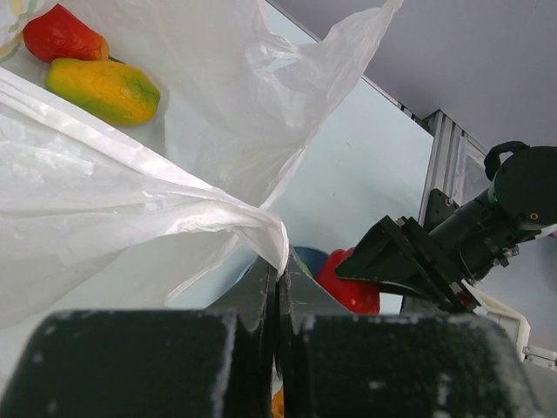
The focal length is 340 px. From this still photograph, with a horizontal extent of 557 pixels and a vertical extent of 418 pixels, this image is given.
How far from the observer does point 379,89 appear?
713mm

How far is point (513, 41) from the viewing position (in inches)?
22.99

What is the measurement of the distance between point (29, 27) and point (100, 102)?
100mm

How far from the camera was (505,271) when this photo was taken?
64.3 cm

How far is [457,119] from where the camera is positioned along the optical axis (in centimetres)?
73.8

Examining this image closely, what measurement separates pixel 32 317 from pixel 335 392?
357 millimetres

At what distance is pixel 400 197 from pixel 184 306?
40.0cm

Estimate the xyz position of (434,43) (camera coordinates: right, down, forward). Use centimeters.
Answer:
(28.6, -30.1, 63.0)

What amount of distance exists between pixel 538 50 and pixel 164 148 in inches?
25.20

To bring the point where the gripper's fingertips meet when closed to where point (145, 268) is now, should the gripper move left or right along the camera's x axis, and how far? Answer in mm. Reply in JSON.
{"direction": "left", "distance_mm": 139}

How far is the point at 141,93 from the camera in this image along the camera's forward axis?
14.36 inches

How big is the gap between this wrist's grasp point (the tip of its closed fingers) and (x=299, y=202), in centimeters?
33.2

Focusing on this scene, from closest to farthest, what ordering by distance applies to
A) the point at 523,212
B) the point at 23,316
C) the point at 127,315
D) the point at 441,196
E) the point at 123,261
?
the point at 127,315 < the point at 523,212 < the point at 23,316 < the point at 123,261 < the point at 441,196

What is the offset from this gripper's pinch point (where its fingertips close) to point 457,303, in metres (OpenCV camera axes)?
(0.145, 0.061, 0.123)

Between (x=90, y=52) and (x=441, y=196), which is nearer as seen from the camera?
(x=90, y=52)

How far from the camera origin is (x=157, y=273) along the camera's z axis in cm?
35.4

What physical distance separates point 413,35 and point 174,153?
0.51m

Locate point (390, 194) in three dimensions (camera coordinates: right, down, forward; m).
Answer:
(0.184, -0.020, 0.574)

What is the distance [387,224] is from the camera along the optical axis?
1.055ft

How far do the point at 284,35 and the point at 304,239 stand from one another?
365 millimetres

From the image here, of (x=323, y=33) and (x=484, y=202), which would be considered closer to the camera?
(x=484, y=202)

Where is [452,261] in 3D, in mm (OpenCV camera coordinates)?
(146, 48, 288)

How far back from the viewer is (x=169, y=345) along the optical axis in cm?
3.3

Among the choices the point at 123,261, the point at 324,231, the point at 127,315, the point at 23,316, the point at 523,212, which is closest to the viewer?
the point at 127,315

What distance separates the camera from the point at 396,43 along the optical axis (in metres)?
0.65

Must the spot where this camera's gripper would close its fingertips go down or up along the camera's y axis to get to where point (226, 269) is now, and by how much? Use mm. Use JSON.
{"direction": "down", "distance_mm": 55}

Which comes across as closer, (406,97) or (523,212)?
(523,212)
